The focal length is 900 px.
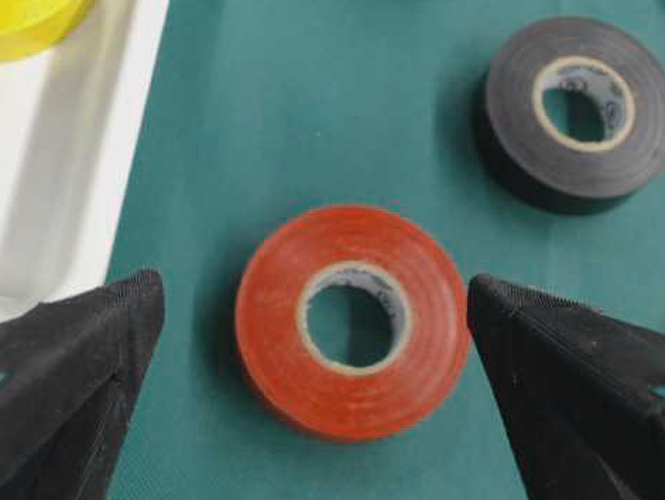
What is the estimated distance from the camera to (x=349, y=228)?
0.933ft

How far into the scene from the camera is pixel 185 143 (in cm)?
30.5

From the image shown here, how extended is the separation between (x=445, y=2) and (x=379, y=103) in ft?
0.17

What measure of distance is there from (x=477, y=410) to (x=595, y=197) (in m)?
0.08

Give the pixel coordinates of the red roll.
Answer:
(352,321)

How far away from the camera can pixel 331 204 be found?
306 mm

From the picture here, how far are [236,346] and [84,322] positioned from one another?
0.517ft

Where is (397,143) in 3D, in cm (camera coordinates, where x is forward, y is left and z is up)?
(31.8, -2.3, 3.8)

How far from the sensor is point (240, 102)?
0.31 m

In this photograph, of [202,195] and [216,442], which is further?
[202,195]

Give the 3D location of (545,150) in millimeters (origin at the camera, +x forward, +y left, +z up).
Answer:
(306, -72, 34)

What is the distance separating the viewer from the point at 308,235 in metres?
0.28

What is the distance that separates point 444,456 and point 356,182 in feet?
0.32

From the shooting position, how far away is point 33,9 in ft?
0.96

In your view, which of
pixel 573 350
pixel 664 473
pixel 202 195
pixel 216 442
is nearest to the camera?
pixel 664 473

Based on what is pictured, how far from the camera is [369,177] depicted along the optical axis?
0.31m

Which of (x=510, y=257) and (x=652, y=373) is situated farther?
(x=510, y=257)

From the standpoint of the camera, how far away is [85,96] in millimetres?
302
